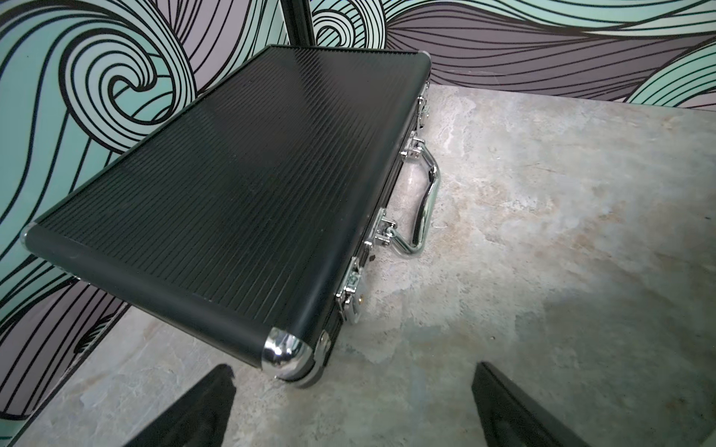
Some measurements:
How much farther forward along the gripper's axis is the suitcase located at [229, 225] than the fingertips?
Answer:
Approximately 65 mm.
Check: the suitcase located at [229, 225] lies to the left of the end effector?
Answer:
Yes.
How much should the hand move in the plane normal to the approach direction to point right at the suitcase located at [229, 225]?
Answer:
Left by 71 mm; up by 24 mm.
